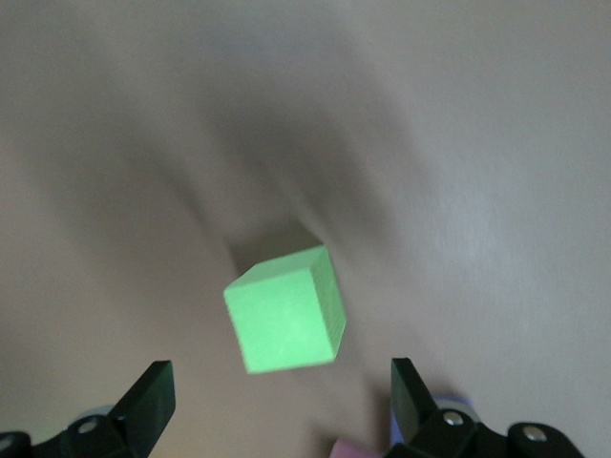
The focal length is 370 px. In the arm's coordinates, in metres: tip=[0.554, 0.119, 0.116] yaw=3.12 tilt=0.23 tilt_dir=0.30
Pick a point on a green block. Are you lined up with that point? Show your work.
Green block: pixel (284, 309)
Where the gripper would land: (309, 312)
Error right in the picture ≈ -0.016 m
Error up in the picture ≈ 0.000 m
Picture right, in the arm's axes = (cos(yaw), sin(yaw)) = (cos(3.12), sin(3.12)) = (-1.000, 0.022)
Picture up, in the arm's axes = (-sin(yaw), cos(yaw)) = (-0.022, -1.000)
Move = error right × picture right + error up × picture up = -0.016 × (-1.000, 0.022) + 0.000 × (-0.022, -1.000) = (0.016, 0.000) m
Goal = tip + move = (0.554, 0.119) + (0.016, 0.000) = (0.570, 0.119) m
Length of the move = √(0.016² + 0.000²) = 0.016 m
Lined up (within 0.02 m)? 0.016 < 0.02, so yes
